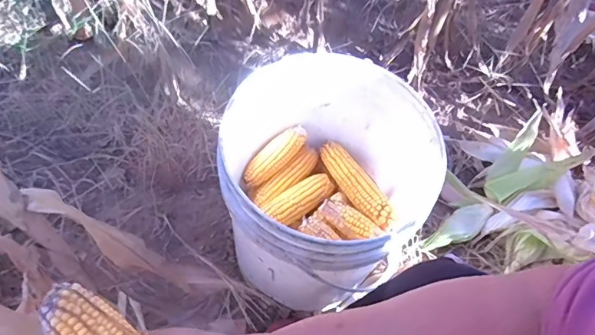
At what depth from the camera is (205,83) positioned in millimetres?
1186

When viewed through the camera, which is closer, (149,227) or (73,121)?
(149,227)

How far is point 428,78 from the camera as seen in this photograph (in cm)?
126.5

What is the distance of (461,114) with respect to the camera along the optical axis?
1.150 metres

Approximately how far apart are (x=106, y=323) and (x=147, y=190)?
0.619 m

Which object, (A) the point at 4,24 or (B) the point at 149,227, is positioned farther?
(A) the point at 4,24

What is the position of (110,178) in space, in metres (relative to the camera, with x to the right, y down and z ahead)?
(-0.400, 0.024, 0.962)

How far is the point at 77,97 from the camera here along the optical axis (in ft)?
3.423

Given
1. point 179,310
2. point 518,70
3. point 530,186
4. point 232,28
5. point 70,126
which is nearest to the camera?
point 179,310

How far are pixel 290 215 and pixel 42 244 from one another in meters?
0.356

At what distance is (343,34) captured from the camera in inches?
52.28

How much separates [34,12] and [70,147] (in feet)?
1.755

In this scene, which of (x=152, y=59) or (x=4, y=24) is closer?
(x=152, y=59)

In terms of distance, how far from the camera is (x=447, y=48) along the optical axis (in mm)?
1208

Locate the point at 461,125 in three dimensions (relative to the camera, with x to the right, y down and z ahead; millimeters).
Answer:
(406, -103, 1108)

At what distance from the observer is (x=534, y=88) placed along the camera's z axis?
3.785 ft

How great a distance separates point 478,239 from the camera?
927 millimetres

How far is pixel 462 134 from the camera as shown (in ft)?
3.588

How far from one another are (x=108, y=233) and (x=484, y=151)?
836 millimetres

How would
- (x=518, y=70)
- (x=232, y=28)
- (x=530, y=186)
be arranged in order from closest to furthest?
(x=530, y=186), (x=518, y=70), (x=232, y=28)

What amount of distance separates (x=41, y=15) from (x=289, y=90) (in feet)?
3.113

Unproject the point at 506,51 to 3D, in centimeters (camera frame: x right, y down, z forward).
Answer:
(51.1, -28.2, 109.8)

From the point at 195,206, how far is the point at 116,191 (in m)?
0.170
